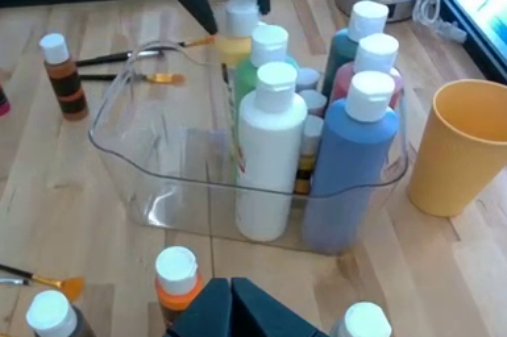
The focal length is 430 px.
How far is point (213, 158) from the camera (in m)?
0.47
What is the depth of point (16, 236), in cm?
42.5
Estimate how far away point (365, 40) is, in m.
0.29
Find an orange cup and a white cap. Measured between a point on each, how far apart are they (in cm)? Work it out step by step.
Orange cup: at (483, 119), depth ≈ 37.5 cm
White cap: at (50, 315), depth ≈ 26.1 cm
Difference across the image ≈ 37.8 cm
Depth difference = 37.5 - 26.1 = 11.4 cm
Distance = √(difference across the image² + depth difference²) = √(37.8² + 11.4²) = 39.5 cm
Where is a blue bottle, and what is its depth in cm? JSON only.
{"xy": [361, 119], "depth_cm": 27.5}
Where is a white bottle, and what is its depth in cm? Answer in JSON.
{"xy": [273, 109], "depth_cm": 28.4}
